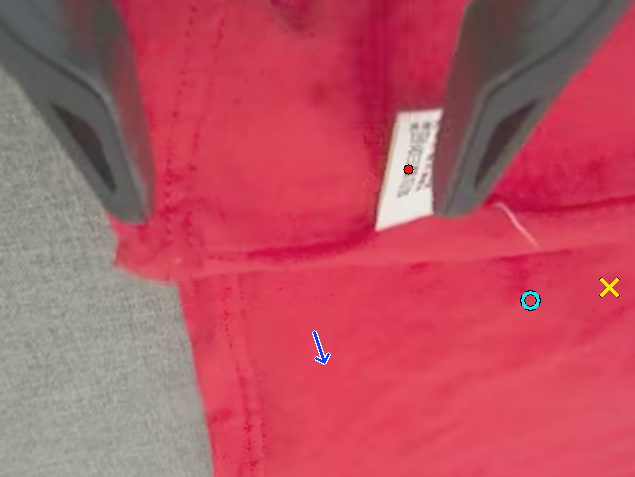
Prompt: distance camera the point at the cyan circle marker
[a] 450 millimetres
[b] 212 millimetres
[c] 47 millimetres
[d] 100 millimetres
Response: [b]

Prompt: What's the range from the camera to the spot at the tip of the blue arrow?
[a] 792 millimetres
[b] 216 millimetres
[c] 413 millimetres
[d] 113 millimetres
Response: [b]

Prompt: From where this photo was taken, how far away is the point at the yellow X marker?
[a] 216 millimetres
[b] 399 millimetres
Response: [a]

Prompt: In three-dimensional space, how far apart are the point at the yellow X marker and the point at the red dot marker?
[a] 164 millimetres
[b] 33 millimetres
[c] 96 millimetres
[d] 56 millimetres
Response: [c]

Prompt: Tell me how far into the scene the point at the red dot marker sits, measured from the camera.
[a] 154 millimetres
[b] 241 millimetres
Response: [a]

